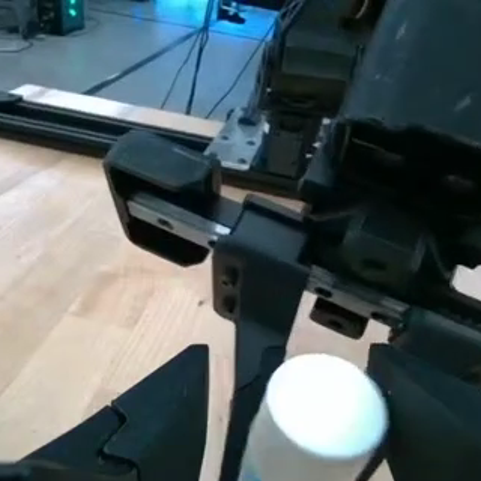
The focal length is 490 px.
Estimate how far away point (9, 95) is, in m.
0.572
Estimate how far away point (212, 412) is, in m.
0.273
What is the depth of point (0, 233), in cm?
38.5
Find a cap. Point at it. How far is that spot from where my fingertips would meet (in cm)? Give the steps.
Where the fingertips would meet: at (286, 360), depth ~ 11.0 cm
Cap: at (326, 406), depth ~ 8.3 cm
Forward = object depth - fingertip depth = 8.3 - 11.0 = -2.7 cm
Right of the fingertips ~ 0.4 cm
Down from the fingertips ~ 0.3 cm
Straight-line distance = sqrt(forward**2 + right**2 + down**2) = sqrt((-2.7)**2 + 0.4**2 + 0.3**2) = 2.7 cm
